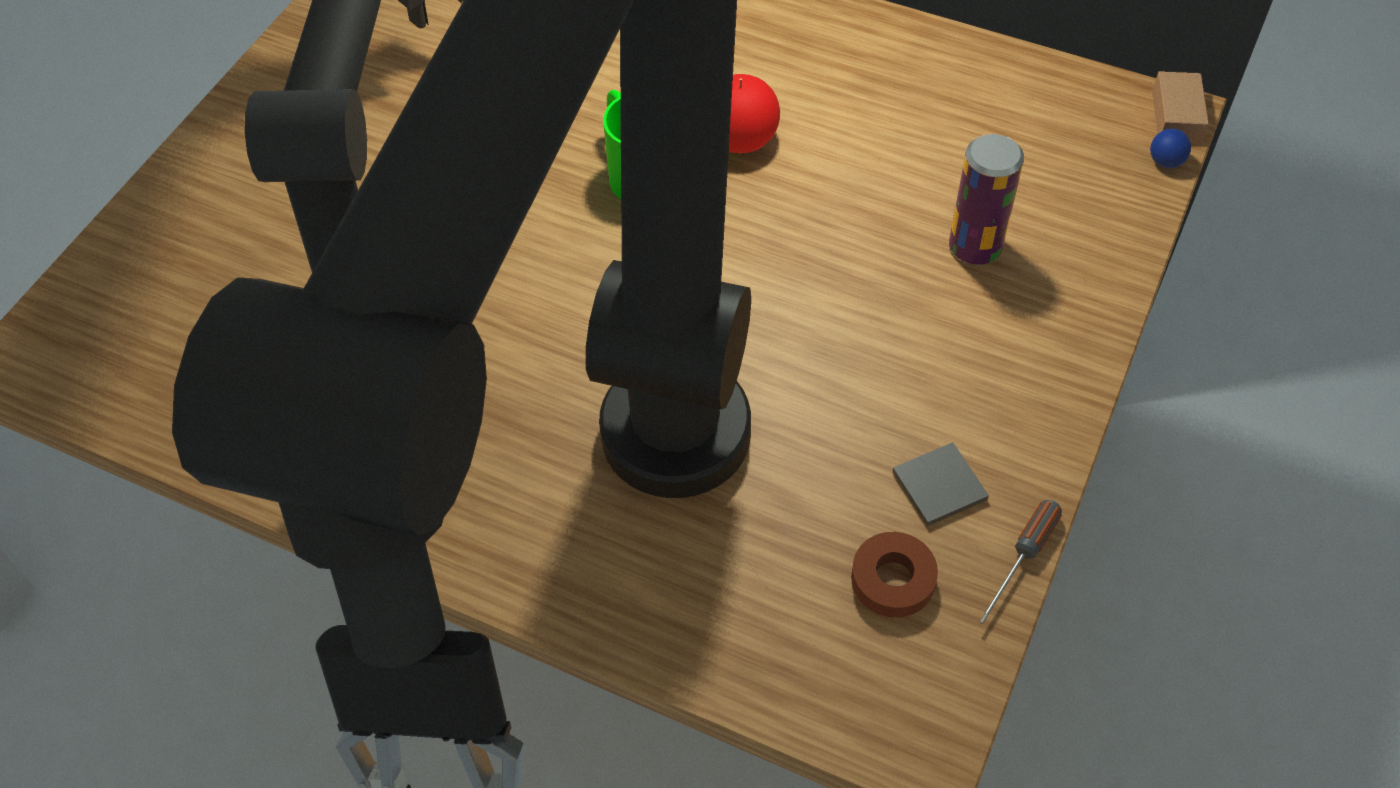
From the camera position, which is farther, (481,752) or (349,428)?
(481,752)

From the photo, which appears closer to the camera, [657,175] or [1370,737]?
[657,175]

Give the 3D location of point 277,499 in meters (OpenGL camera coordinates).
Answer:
(-0.200, -0.050, -0.678)

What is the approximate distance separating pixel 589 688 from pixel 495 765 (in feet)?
0.544

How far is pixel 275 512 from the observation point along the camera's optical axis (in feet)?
4.150

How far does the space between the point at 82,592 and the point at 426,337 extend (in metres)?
1.698

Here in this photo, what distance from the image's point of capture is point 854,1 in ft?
5.331

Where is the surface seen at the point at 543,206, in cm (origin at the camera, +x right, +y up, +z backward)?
(-15.9, 19.1, -146.0)

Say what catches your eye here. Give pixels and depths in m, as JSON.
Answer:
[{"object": "screwdriver", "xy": [1032, 539], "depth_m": 1.213}, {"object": "ball", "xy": [1170, 148], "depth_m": 1.443}]

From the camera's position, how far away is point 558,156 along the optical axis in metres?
1.499

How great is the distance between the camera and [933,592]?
1.204 metres

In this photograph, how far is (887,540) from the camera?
1.216 metres

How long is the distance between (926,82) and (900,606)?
2.085 feet

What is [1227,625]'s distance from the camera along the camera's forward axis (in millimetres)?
2054

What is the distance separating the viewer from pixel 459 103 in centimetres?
70.6

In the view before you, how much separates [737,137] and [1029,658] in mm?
962

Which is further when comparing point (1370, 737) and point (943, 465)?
point (1370, 737)

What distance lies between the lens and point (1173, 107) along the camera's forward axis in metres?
1.480
